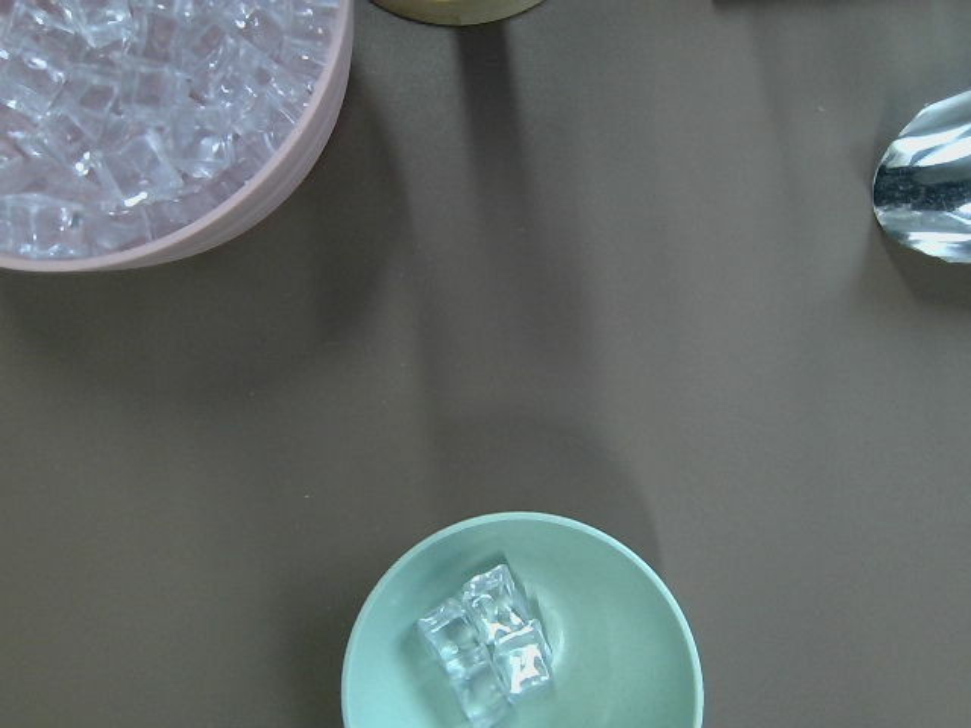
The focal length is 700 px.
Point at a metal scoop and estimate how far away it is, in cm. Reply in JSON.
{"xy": [930, 160], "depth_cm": 30.8}
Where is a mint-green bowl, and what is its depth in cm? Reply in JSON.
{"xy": [607, 607], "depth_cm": 30.8}
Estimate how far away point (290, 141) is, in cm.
23.2
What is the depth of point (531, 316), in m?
0.325
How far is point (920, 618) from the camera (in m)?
0.313
